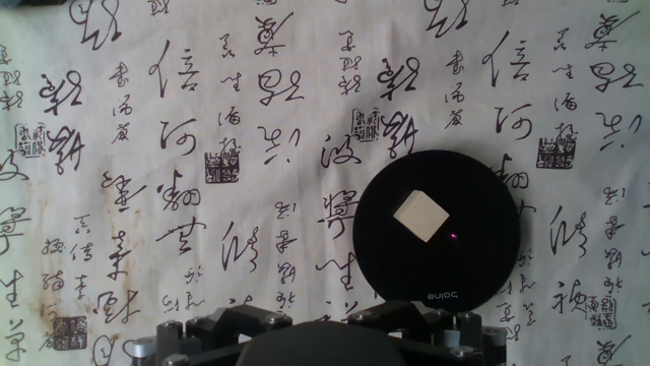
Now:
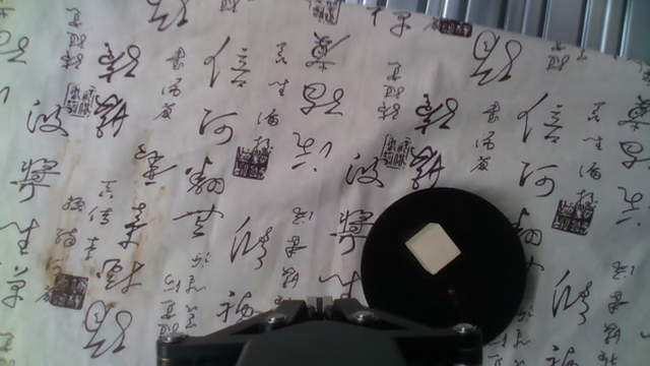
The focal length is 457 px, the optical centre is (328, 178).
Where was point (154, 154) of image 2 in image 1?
[121, 178]
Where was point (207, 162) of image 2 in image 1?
[177, 175]
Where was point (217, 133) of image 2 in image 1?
[180, 144]
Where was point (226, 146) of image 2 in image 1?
[193, 155]
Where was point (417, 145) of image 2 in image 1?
[387, 113]
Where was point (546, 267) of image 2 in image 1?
[538, 208]
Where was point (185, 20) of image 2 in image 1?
[118, 33]
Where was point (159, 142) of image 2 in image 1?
[123, 166]
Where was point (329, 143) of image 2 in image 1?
[297, 131]
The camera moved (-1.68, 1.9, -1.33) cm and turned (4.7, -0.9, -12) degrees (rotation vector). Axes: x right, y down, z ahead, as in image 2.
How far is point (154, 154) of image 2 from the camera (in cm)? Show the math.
Match in image 1: (121, 178)
Lens distortion: small
Corrected for the turn = (121, 178) rotated by (-4.7, 0.9, 12) degrees = (130, 173)
Parallax in x = 130 - 154 = -24 px
Pixels from centre = 130 - 328 = -198 px
Depth = (focal length * move right - pixels from centre * move ahead) / parallax = (457 * (-1.68) - (-198) * (-1.33)) / (-24) = (-767.76 - 263.34) / (-24) = -1031.1 / (-24) = 43.0 cm
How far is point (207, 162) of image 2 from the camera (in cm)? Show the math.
Match in image 1: (177, 175)
Lens distortion: small
Corrected for the turn = (177, 175) rotated by (-4.7, 0.9, 12) degrees = (185, 182)
Parallax in x = 185 - 207 = -22 px
Pixels from centre = 185 - 328 = -143 px
Depth = (focal length * move right - pixels from centre * move ahead) / parallax = (457 * (-1.68) - (-143) * (-1.33)) / (-22) = (-767.76 - 190.19) / (-22) = -957.95 / (-22) = 43.5 cm
